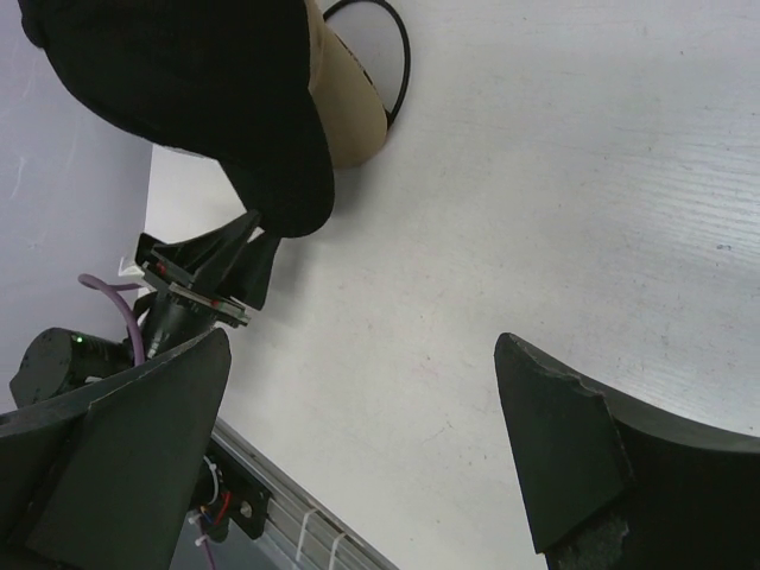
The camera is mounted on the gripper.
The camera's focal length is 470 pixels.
Where's the tan cap relative to the claw, left or right?
Answer: left
Along the approach direction, how far is the tan cap past the fingertips?
Answer: 0.247 m
